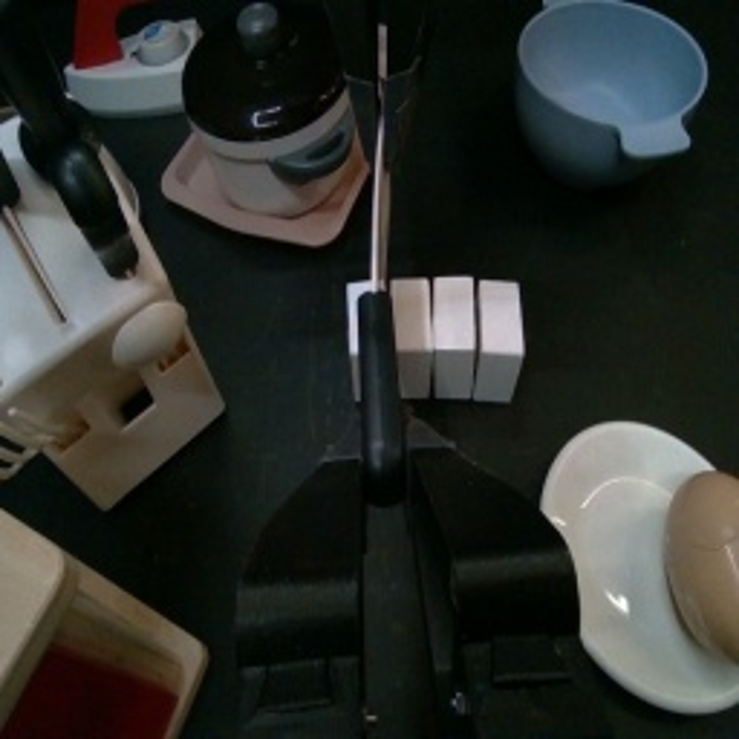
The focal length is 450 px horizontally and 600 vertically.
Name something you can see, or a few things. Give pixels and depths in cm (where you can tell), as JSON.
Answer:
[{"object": "black-handled knife", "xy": [373, 206]}, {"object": "black kettle", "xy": [275, 102], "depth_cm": 23.8}, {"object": "white plate", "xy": [593, 523], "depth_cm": 19.2}, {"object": "sushi roll", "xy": [454, 333], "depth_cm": 20.3}, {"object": "white knife block", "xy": [76, 333], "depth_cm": 13.7}, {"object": "blue bowl", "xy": [610, 73], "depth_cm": 30.9}]

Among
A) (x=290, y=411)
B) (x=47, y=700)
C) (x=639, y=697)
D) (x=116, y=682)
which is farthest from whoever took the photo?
(x=290, y=411)

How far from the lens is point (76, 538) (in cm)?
20.3

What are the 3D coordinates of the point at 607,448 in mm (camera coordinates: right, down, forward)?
(106, 25, 200)

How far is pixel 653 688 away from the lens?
6.38 inches

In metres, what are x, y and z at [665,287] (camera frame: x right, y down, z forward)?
(0.164, -0.036, 0.249)

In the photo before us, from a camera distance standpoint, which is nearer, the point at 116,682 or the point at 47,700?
the point at 47,700

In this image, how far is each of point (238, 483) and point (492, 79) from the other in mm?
283

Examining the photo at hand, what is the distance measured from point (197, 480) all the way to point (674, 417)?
229mm

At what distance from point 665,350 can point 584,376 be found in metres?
0.046

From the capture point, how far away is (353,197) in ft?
0.917

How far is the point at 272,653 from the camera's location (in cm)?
7.0

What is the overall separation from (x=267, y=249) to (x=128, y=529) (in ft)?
0.452

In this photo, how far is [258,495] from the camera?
0.209 m

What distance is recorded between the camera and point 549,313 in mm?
245

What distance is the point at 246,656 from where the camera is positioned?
70mm

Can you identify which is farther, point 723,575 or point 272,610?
point 723,575

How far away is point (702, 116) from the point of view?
308 mm
